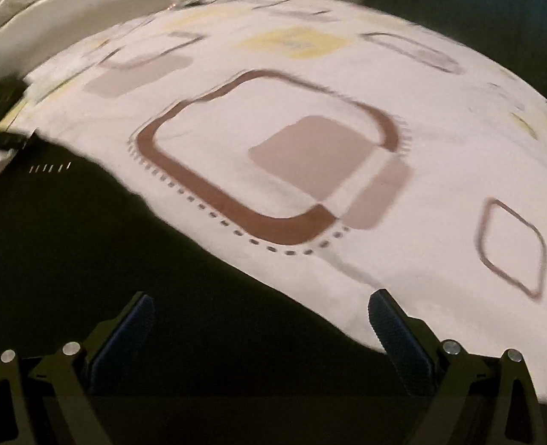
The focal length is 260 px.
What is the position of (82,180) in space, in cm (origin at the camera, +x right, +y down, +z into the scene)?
(-19.6, -4.3, 21.6)

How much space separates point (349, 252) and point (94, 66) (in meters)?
0.64

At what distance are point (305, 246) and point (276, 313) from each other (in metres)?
0.05

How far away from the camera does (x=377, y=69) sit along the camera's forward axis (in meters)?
0.36

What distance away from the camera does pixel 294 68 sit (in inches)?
13.45

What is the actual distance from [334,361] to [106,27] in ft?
3.93

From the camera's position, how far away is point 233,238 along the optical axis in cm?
18.6

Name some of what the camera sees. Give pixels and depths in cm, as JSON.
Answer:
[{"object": "pants", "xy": [91, 262], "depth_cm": 16.8}, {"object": "patterned bedsheet", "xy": [304, 121], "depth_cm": 26.5}]

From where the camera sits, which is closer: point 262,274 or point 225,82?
point 262,274

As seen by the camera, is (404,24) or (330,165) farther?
(404,24)

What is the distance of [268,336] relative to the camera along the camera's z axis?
14.8cm

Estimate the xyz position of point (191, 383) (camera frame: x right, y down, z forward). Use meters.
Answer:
(-0.047, 0.095, 0.129)

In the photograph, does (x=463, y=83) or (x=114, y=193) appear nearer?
(x=114, y=193)

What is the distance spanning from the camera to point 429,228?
7.68 inches

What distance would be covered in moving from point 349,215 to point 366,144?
0.09 m

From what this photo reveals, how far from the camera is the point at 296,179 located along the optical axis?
0.720 feet

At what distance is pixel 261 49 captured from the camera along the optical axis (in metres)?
0.39

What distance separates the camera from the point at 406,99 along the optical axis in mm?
313
